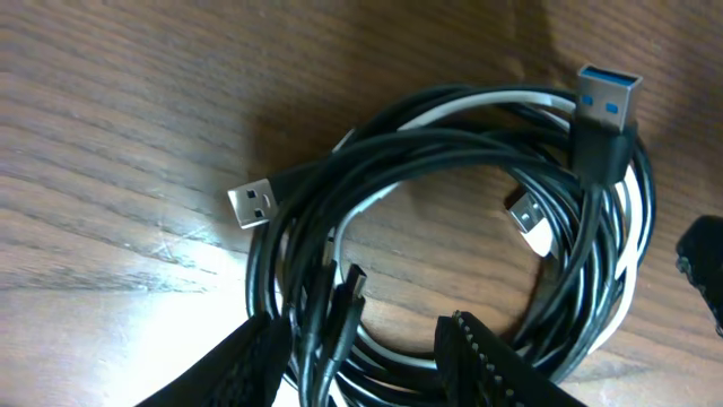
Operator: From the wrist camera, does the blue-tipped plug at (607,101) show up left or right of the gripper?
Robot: right
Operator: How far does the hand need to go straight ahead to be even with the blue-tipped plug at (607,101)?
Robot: 1.4cm
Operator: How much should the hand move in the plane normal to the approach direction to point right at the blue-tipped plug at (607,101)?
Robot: 5.6cm right, then 5.7cm up
